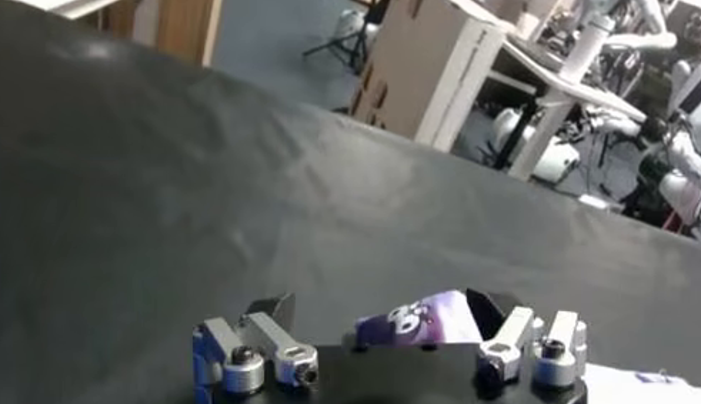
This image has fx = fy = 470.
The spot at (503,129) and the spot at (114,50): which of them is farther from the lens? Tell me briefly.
Looks like the spot at (503,129).
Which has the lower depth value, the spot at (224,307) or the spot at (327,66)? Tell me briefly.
I'd say the spot at (224,307).
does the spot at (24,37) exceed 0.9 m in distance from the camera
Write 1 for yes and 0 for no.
0
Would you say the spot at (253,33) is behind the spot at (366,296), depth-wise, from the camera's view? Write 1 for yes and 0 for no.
1
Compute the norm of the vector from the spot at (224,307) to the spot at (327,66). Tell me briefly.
It comes to 3.130 m.
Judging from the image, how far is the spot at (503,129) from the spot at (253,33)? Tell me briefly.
My estimate is 1.810 m.
